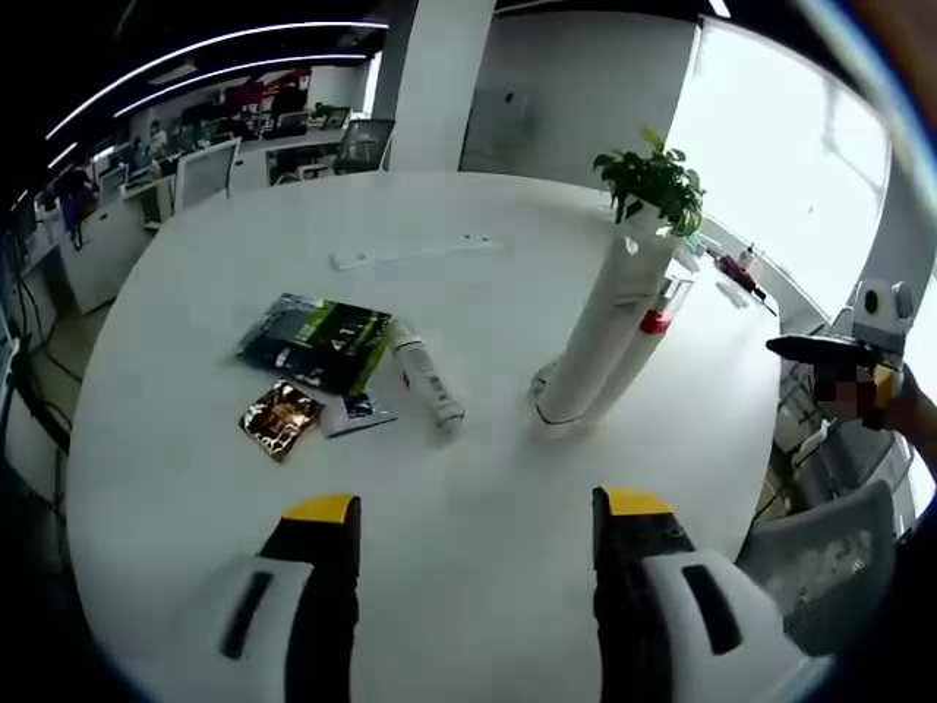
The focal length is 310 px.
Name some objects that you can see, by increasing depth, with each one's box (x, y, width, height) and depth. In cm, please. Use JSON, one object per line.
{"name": "white cylinder", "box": [536, 205, 140, 220], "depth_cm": 14.1}
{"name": "shiny brown packet", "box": [239, 379, 85, 84], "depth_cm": 21.7}
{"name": "white tube", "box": [389, 318, 77, 116], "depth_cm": 26.4}
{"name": "black green package", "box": [237, 294, 154, 101], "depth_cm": 28.3}
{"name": "white plastic strip", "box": [329, 234, 173, 37], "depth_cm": 40.5}
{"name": "green potted plant", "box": [593, 129, 111, 108], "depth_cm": 67.9}
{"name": "black office chair", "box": [299, 119, 96, 61], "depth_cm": 161.8}
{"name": "black office chair", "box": [265, 110, 44, 29], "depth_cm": 216.9}
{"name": "black office chair", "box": [322, 107, 29, 23], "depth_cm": 252.7}

